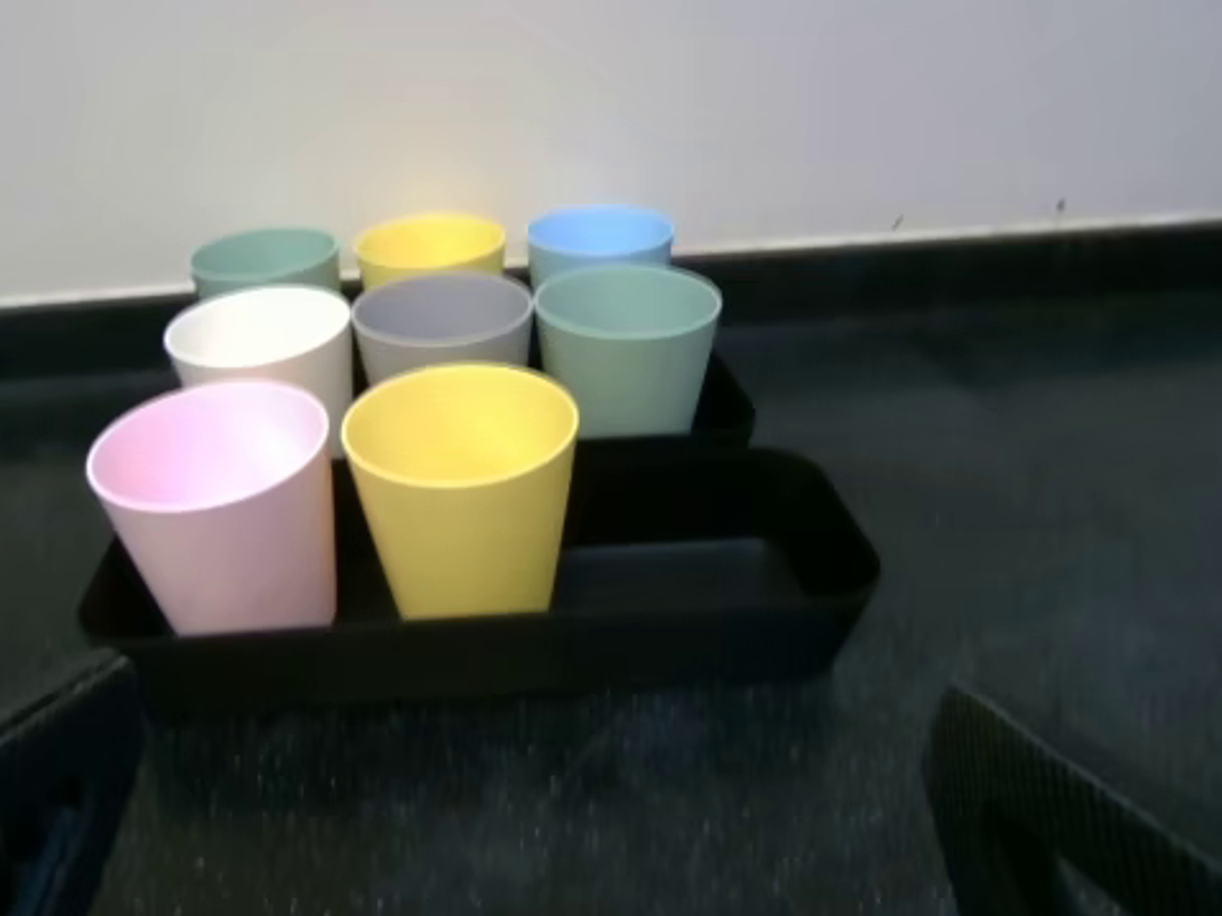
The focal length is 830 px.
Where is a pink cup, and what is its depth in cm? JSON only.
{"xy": [210, 473], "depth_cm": 29.1}
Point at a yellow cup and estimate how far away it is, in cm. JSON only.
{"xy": [460, 432], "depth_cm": 29.5}
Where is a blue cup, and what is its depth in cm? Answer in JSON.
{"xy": [600, 233], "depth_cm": 43.6}
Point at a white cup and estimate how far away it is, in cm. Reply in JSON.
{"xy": [266, 332], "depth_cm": 36.3}
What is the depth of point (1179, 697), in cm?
26.7
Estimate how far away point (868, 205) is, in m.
0.481
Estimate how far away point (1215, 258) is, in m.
0.506
